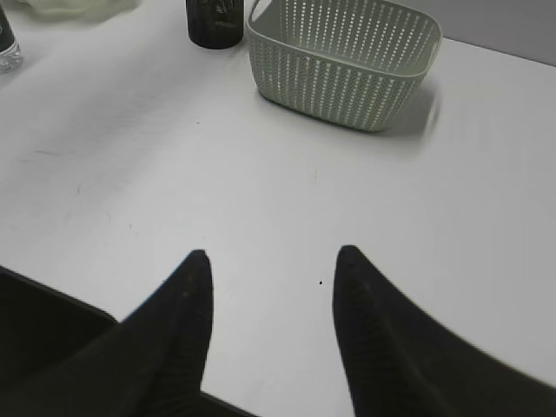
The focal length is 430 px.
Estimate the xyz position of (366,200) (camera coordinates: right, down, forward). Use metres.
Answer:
(0.088, 0.008, 0.433)

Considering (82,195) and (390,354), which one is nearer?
(390,354)

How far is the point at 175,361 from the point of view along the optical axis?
0.081 meters

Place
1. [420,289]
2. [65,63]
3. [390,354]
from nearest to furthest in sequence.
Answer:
[390,354] < [420,289] < [65,63]

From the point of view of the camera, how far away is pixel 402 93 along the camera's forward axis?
44.0cm

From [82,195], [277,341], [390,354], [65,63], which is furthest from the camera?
[65,63]

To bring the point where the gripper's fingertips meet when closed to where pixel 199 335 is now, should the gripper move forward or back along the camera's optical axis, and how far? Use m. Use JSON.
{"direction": "back", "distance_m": 0.019}

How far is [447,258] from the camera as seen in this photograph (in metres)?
0.396

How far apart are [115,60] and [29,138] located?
157 millimetres

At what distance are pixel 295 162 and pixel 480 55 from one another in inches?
14.07

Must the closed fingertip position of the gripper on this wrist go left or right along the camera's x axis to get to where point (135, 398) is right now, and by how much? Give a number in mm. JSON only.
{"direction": "left", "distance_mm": 18}

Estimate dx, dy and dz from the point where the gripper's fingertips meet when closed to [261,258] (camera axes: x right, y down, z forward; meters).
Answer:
(-0.016, 0.034, 0.262)

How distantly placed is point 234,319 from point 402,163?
0.250 m

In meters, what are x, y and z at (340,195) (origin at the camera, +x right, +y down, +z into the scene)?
(0.063, 0.003, 0.436)

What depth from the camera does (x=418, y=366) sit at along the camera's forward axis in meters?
0.067

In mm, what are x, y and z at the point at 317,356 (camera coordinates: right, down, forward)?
(29, 127, 332)

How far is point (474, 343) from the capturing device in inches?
13.66

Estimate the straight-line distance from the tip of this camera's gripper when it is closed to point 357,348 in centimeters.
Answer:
3.1

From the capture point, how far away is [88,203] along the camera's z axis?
0.408m

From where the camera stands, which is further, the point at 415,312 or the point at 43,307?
the point at 43,307

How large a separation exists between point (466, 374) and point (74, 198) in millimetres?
413

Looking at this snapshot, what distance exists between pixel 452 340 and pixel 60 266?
364 mm

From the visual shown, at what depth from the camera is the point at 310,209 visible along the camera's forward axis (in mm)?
421

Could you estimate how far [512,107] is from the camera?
549 millimetres

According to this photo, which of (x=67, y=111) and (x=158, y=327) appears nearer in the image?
(x=158, y=327)

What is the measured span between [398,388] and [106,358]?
4.8 cm

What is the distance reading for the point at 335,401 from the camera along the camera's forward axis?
0.312 meters
